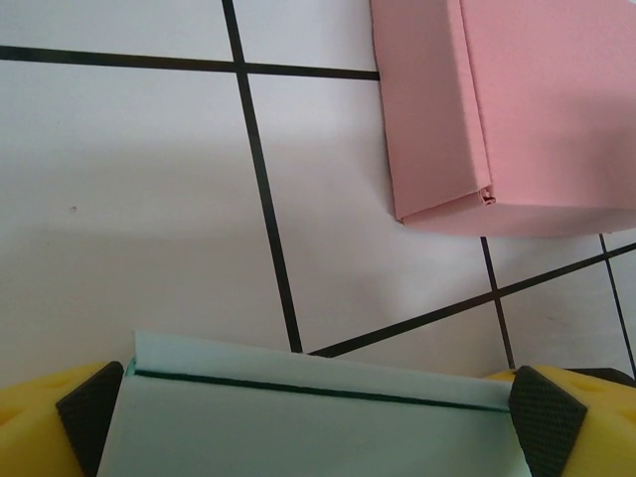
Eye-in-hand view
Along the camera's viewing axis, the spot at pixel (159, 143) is 11.6 cm out.
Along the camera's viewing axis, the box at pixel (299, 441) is 8.3 cm out.
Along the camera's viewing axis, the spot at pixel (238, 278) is 12.2 cm out.
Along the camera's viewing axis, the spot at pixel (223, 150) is 12.5 cm out.
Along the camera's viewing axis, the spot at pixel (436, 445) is 9.7 cm out.
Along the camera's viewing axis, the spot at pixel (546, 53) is 14.3 cm out.
